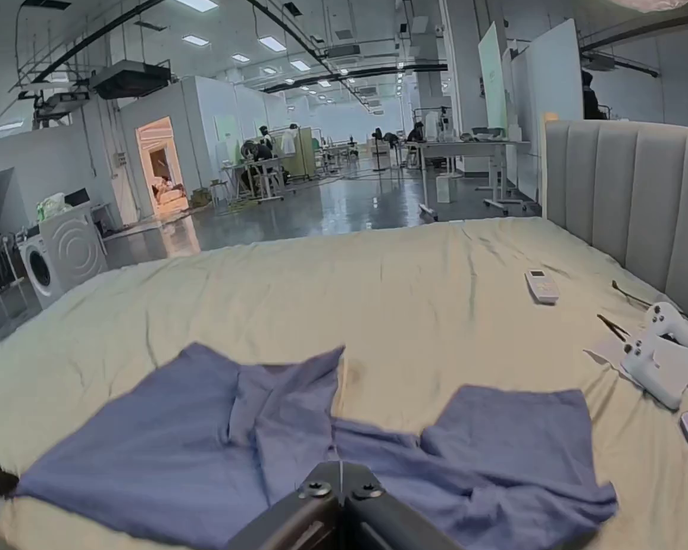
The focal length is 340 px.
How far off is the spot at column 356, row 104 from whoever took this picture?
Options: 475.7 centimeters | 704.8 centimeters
704.8 centimeters

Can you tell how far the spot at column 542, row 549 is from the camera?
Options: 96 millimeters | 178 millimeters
178 millimeters

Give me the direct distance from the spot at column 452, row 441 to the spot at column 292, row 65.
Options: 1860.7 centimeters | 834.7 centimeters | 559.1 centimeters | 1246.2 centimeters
834.7 centimeters

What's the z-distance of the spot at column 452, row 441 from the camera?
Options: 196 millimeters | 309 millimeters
309 millimeters

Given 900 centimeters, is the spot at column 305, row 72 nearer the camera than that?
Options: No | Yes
Yes

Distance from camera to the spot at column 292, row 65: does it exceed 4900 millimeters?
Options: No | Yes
Yes

